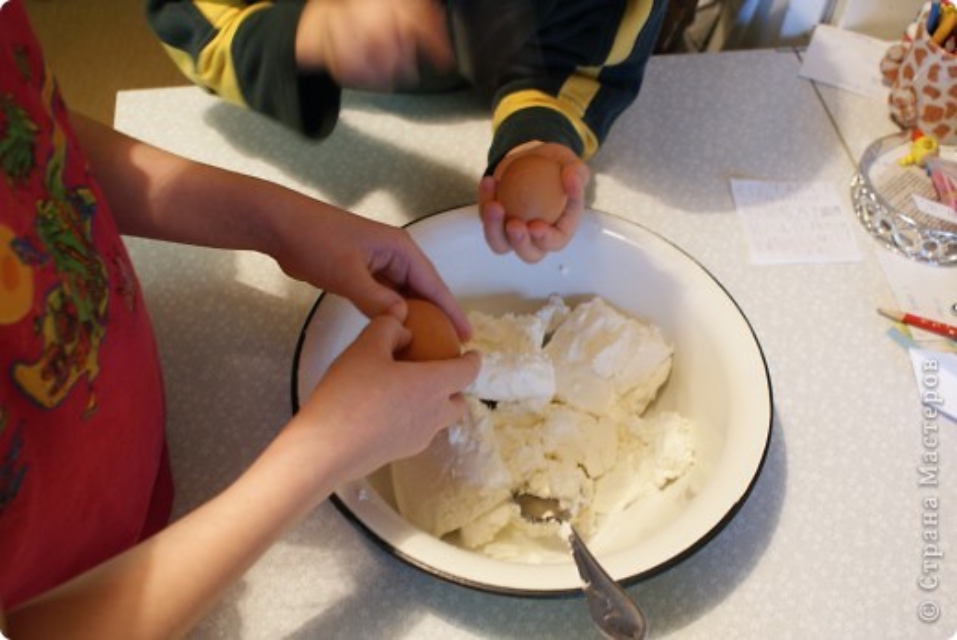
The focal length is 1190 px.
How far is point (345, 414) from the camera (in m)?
0.640
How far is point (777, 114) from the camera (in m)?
0.996
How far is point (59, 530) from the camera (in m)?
0.616
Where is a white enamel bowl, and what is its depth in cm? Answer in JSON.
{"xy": [691, 390], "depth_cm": 80.6}
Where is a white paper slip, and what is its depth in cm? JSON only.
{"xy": [794, 223], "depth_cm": 91.3}
